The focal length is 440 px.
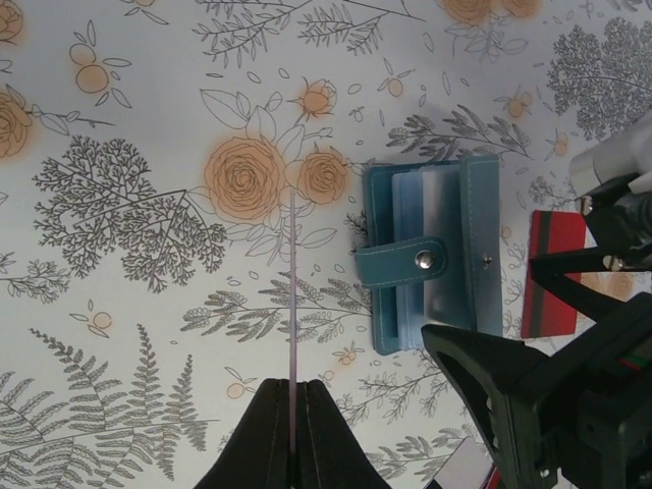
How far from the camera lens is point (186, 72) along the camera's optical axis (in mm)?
191

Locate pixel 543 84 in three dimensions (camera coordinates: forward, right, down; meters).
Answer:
(0.291, 0.137, -0.102)

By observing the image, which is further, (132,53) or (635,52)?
(635,52)

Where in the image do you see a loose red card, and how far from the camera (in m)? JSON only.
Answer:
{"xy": [555, 315], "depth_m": 0.316}

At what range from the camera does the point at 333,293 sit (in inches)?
9.30

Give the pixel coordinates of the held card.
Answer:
(294,306)

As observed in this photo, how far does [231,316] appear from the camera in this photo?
21.2cm

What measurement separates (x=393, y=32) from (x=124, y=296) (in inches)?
7.54

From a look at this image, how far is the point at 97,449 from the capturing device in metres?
0.189

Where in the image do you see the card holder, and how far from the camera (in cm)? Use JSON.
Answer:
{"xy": [433, 265], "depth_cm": 21.9}

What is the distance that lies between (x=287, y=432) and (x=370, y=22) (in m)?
0.217

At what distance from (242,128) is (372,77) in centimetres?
7.7

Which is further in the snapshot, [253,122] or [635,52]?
[635,52]

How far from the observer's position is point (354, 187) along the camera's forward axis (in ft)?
0.773

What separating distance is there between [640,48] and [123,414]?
404 millimetres

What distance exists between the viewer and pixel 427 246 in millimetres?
218

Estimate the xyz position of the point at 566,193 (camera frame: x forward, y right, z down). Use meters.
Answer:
(0.310, 0.161, -0.035)

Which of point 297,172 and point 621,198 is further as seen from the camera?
point 297,172

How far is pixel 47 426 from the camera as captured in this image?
178 millimetres

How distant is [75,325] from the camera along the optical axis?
0.590 feet
